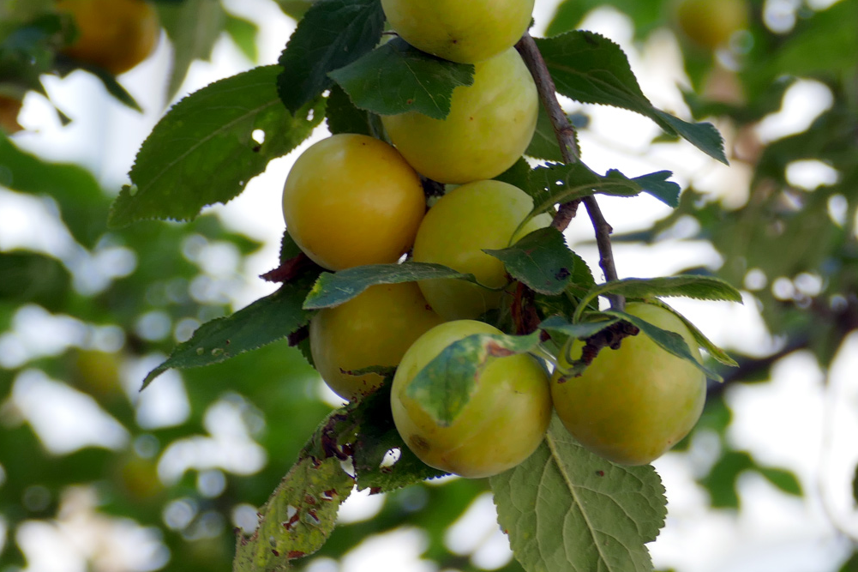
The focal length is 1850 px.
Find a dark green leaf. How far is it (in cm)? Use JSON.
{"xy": [212, 149], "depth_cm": 42.3}
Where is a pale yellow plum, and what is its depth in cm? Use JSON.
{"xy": [632, 393], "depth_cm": 33.8}
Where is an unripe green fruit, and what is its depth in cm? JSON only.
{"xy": [483, 417], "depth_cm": 33.6}
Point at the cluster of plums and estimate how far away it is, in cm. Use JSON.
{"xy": [461, 228], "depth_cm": 36.4}
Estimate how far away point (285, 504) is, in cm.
36.6
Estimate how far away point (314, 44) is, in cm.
40.4
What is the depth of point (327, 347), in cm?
37.1
